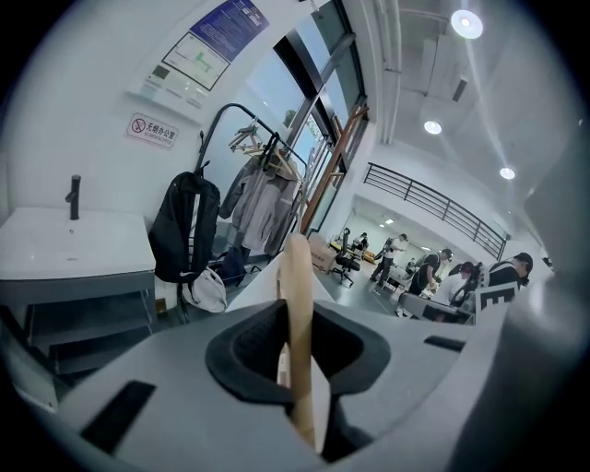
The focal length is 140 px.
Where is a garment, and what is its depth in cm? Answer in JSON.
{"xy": [259, 197], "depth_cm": 108.4}
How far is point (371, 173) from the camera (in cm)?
441.9
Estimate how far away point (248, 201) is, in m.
1.107
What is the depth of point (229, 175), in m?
1.128
